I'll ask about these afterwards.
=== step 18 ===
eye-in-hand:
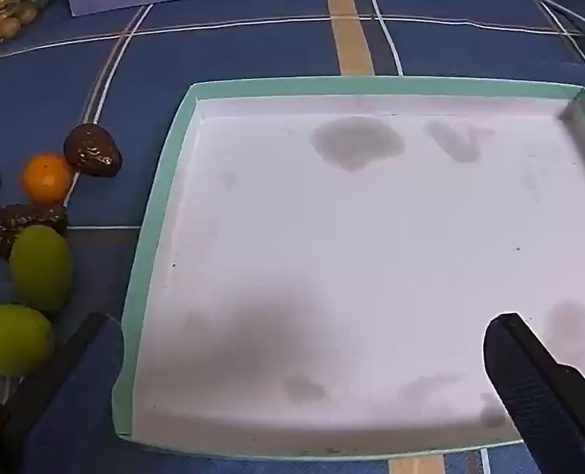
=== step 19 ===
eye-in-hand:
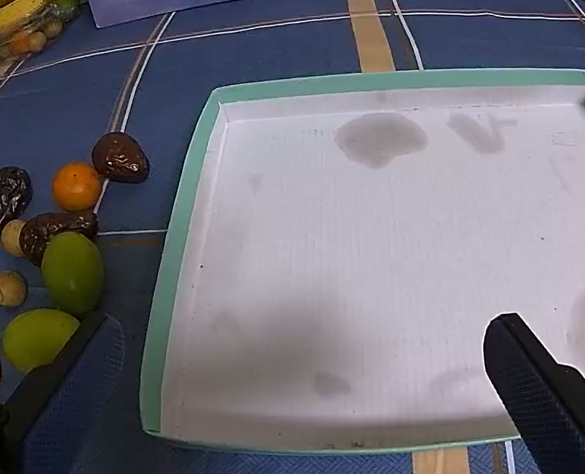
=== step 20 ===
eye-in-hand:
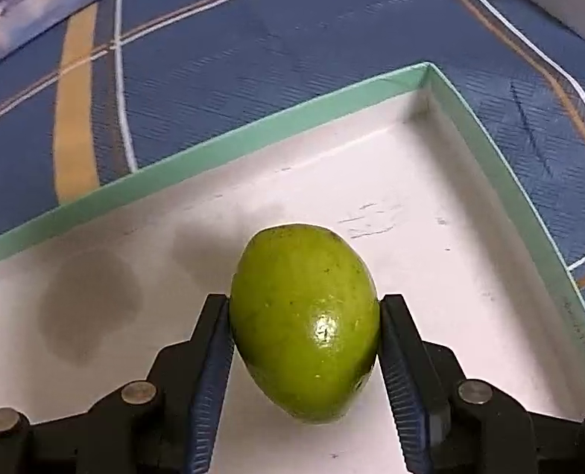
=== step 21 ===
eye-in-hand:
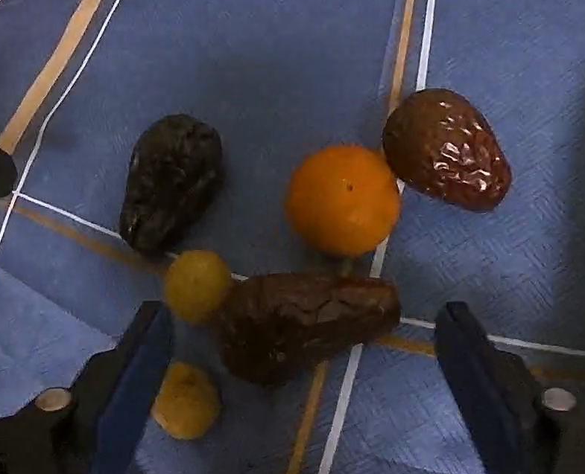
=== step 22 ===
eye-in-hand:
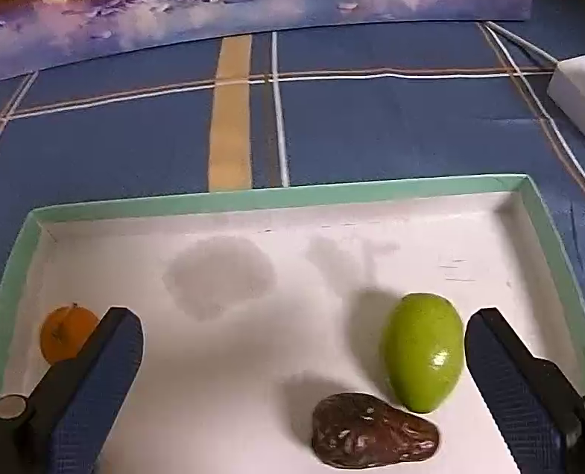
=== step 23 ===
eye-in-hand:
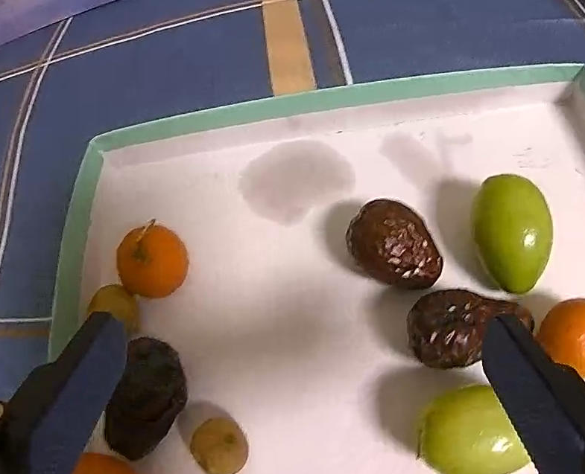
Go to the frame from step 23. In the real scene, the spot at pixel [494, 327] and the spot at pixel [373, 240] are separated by 9 centimeters, point to point.
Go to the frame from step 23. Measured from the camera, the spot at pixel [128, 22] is 33 centimeters away.
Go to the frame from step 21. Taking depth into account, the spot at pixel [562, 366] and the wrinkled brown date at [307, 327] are 8 centimeters apart.
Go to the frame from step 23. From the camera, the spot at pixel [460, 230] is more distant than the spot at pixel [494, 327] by 11 centimeters.
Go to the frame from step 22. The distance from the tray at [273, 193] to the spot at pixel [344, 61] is 16 centimeters.
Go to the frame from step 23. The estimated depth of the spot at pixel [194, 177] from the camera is 25 centimeters.
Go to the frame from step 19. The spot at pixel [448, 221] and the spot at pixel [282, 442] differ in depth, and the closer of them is the spot at pixel [282, 442].
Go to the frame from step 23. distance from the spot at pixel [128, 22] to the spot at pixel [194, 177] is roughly 19 centimeters
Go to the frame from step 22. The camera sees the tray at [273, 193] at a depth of 24 centimeters.
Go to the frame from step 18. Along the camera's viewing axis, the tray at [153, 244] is 24 centimeters out.
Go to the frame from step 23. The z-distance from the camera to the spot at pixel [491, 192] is 18 centimeters.
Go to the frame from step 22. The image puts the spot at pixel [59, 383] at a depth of 8 centimeters.
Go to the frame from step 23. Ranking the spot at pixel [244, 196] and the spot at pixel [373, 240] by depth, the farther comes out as the spot at pixel [244, 196].
